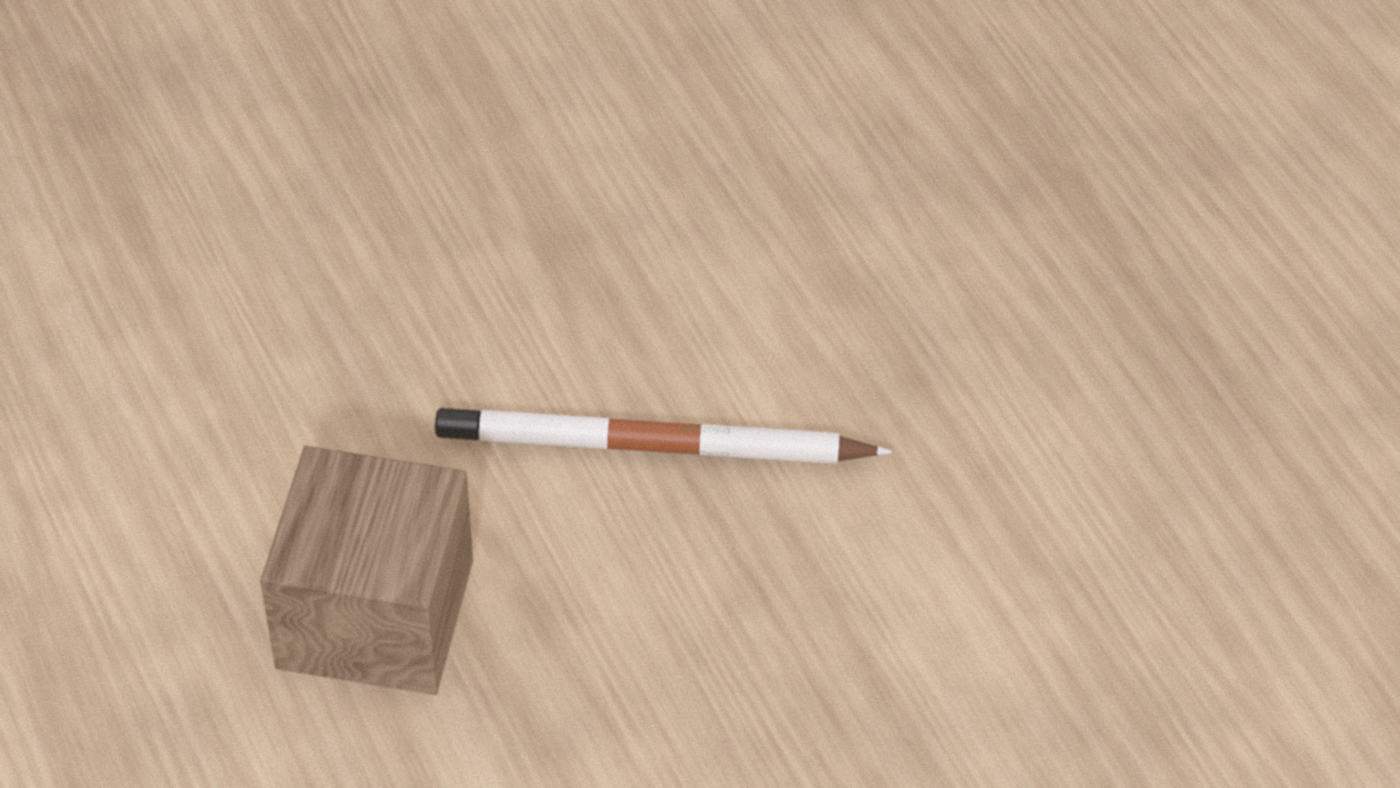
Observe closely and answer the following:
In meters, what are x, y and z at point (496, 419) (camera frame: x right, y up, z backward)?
(-0.064, -0.008, -0.972)

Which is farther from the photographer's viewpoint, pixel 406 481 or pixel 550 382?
pixel 550 382

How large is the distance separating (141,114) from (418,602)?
10.39 inches

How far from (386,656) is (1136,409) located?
0.847 ft

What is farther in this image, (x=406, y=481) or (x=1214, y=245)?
(x=1214, y=245)

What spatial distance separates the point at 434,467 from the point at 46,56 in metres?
0.265

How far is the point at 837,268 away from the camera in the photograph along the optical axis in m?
1.025

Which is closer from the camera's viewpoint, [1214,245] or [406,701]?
[406,701]

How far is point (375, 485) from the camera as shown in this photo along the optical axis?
90.6 centimetres

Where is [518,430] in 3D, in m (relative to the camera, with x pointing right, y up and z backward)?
(-0.057, -0.012, -0.971)

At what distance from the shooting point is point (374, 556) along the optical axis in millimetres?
891

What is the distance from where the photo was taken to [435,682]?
913mm

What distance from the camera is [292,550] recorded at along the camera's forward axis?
892mm

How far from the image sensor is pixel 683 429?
971 millimetres

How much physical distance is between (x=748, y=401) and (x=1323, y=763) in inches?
8.47

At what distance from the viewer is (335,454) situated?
0.913 m

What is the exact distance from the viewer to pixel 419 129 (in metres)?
1.060
